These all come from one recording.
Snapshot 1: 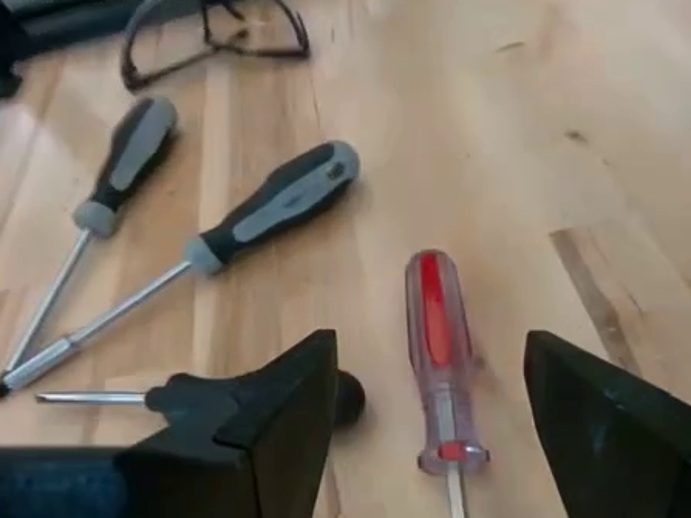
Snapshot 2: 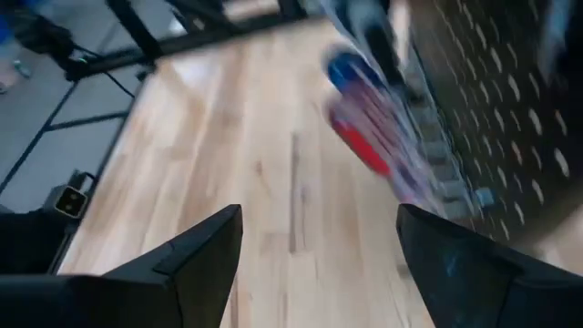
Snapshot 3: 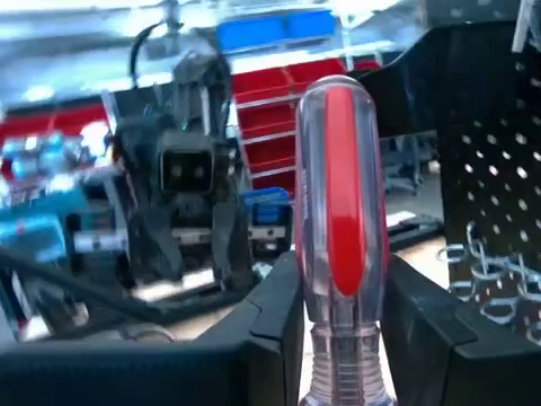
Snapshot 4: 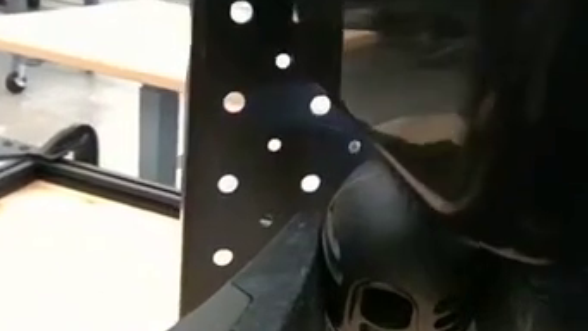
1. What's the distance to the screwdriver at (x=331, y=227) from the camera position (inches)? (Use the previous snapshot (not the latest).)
3.0
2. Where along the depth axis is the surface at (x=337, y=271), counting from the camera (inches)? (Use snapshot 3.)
3.0
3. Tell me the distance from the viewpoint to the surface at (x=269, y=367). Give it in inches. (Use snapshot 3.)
1.9
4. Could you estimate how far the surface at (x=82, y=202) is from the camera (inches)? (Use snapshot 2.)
19.4
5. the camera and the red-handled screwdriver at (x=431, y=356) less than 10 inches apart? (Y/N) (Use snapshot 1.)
Y
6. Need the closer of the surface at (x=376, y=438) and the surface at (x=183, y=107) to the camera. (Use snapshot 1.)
surface at (x=376, y=438)
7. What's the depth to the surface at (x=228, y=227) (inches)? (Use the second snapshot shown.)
3.4
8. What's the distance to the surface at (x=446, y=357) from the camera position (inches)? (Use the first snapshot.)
7.3
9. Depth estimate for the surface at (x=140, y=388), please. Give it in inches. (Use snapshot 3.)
1.5
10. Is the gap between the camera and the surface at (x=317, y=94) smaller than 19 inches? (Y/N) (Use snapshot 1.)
Y
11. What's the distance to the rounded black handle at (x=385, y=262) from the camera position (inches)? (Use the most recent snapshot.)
3.2
